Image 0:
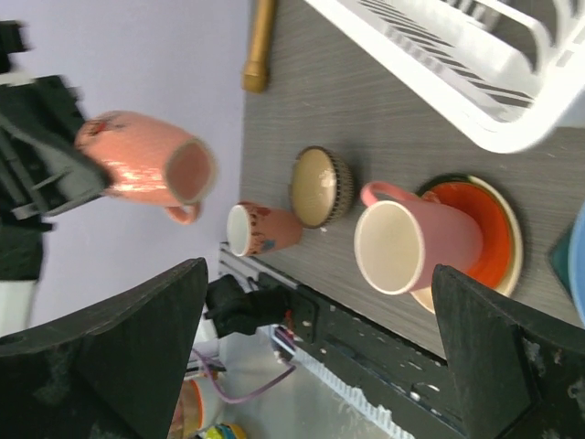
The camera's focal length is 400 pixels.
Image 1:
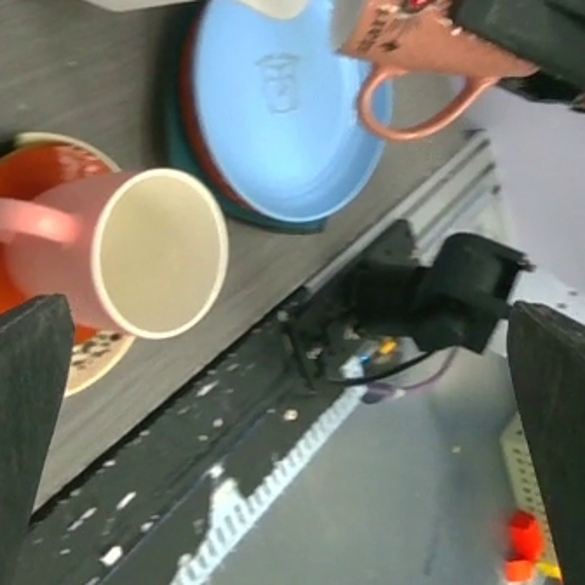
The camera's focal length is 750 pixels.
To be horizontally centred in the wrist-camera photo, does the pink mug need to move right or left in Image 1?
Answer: right
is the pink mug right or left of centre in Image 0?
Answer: right
